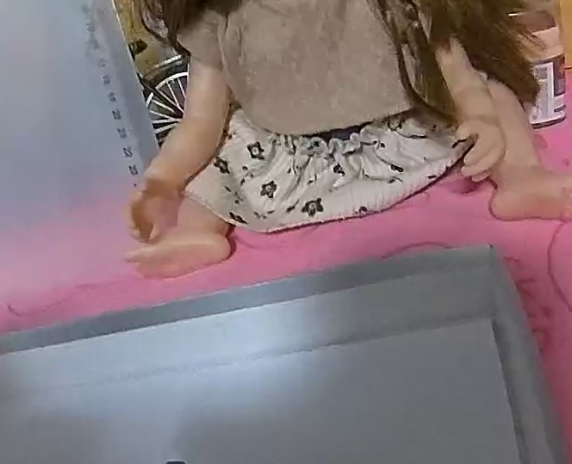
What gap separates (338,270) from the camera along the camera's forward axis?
22.9 cm

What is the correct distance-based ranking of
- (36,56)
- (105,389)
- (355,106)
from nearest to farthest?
(105,389), (355,106), (36,56)

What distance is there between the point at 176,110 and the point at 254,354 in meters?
0.151

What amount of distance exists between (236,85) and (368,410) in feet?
0.583

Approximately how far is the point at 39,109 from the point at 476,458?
0.278m

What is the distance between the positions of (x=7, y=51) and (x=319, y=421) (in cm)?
26.0

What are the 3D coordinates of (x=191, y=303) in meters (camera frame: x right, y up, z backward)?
(-0.035, -0.027, -0.239)

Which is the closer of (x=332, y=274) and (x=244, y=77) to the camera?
(x=332, y=274)

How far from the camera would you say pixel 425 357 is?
0.722 ft

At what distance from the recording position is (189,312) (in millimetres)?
240

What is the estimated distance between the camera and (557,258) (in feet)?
0.812

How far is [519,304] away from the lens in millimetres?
189

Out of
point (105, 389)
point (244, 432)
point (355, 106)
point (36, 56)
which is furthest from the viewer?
point (36, 56)

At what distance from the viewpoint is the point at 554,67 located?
30.5 centimetres

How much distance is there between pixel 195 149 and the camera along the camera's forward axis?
32.1cm

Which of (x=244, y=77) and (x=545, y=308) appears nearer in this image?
(x=545, y=308)

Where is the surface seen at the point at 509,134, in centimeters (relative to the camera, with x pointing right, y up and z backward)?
(10.0, 4.5, -27.4)

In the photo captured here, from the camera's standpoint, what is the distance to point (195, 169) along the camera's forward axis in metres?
0.322

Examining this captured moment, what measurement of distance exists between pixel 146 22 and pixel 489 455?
26.7 cm

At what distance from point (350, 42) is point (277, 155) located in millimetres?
75

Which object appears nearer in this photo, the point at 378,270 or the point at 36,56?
the point at 378,270

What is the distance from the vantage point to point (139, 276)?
321 millimetres

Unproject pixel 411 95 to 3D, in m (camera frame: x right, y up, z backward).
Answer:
(0.057, 0.063, -0.287)
